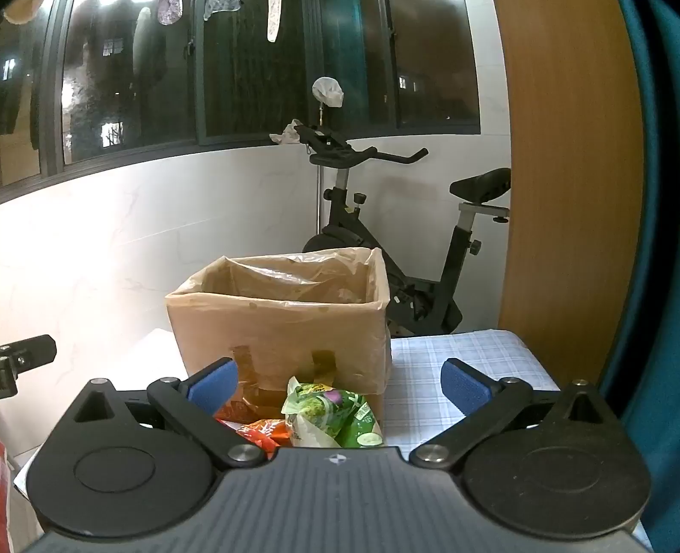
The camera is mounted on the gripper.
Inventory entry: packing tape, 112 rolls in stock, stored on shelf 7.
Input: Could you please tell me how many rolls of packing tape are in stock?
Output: There are 112 rolls of packing tape in stock.
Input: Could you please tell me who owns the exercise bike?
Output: I'm sorry, but the photo can't tell me who owns the exercise bike.
Input: Would you say the spot at (396, 10) or the checked cloth seen at (485, 353) is farther from the camera? Use a full sentence.
Output: Of the spot at (396, 10) and the checked cloth seen at (485, 353), the one sitting further away is the spot at (396, 10).
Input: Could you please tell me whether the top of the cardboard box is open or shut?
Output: It is open.
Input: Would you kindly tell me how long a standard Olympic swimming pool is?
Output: A standard Olympic swimming pool is 50 metres long.
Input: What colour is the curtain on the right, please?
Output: The curtain on the right is teal.
